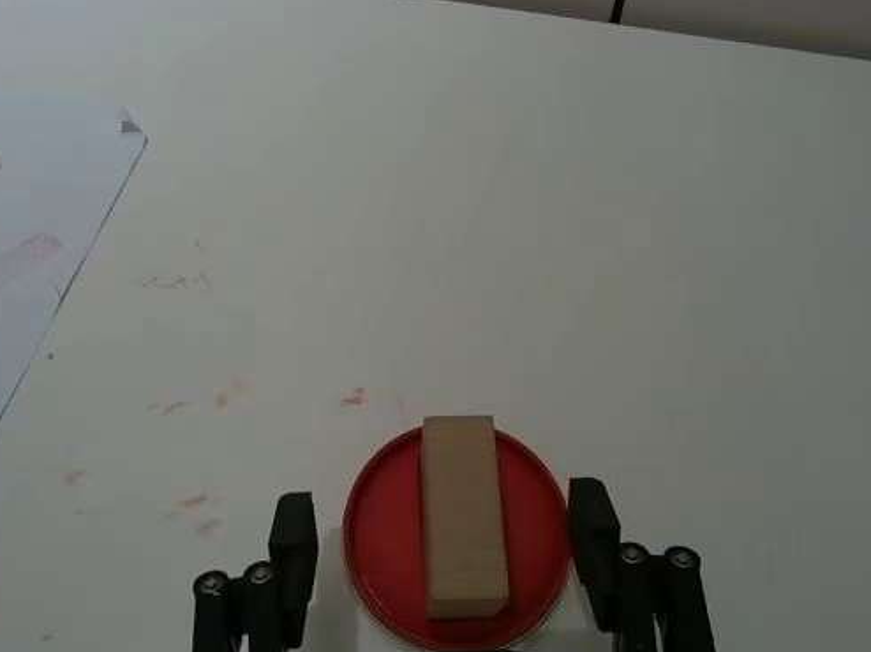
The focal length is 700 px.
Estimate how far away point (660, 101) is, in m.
0.30
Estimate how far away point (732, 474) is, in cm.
21.3
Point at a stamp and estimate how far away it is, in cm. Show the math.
Position in the image: (461, 515)
Edge pixels: (455, 416), (470, 617)
Size in the image = sqrt((470 - 455)^2 + (617 - 416)^2) = 202 px
True size: about 5.1 cm
Depth = focal length * true size / size in the image = 700 * 5.1 / 202 = 17.7 cm
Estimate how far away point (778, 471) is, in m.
0.21
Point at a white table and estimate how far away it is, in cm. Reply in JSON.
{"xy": [602, 207], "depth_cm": 27.4}
